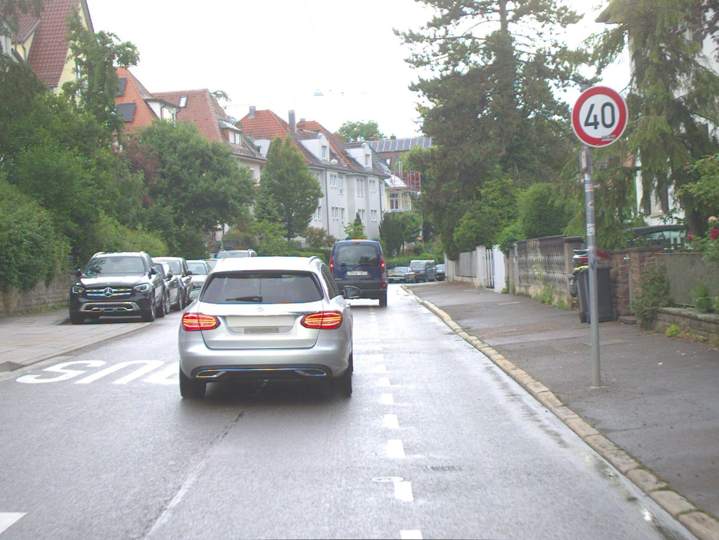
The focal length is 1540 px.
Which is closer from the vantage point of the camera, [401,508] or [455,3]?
[401,508]

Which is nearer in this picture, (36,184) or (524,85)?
(36,184)

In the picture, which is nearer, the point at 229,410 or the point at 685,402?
the point at 685,402

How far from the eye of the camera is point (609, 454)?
10987mm

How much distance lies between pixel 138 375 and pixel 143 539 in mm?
10274

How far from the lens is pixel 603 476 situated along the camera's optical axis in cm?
1013

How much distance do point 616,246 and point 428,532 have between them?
1763cm

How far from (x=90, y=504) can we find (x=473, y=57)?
2104 inches

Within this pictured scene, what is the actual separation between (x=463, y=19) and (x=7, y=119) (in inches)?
926

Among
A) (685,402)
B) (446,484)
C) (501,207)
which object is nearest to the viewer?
(446,484)

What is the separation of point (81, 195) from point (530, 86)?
983 inches

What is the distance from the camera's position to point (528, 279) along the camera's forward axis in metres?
43.0

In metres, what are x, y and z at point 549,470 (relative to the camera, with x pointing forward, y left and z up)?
(10.60, -1.31, -1.37)

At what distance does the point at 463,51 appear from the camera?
199 ft

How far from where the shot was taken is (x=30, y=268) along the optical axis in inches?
1490

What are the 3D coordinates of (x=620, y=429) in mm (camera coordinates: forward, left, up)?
(11962, -2031, -1228)

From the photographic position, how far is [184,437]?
12392 mm

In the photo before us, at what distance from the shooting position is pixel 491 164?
63857 millimetres

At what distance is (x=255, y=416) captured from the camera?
13.9 m

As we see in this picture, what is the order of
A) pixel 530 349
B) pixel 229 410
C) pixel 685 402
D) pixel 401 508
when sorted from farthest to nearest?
pixel 530 349
pixel 229 410
pixel 685 402
pixel 401 508

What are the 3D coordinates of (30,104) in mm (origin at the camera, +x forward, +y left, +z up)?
(42196, 9005, 4511)

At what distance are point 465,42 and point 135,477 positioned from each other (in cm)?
5203

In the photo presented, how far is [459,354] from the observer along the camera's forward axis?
20.9m
